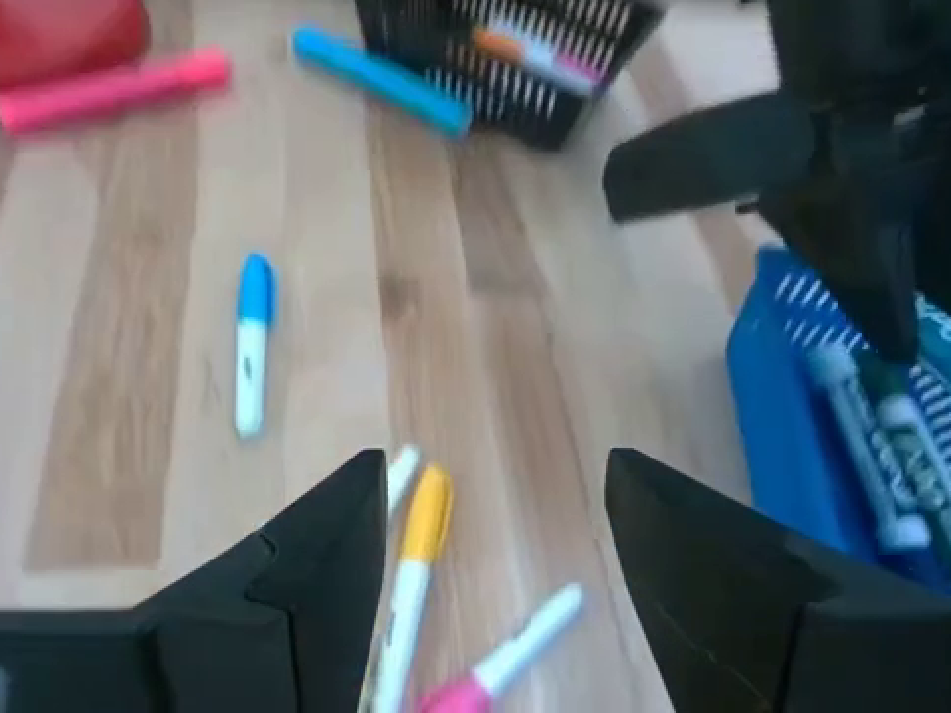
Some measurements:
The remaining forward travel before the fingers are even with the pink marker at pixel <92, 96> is 264 millimeters.
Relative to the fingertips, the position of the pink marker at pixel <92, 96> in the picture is higher.
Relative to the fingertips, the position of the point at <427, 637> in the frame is lower.
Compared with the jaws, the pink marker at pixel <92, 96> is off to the left.
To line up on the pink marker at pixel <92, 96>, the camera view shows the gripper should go up.
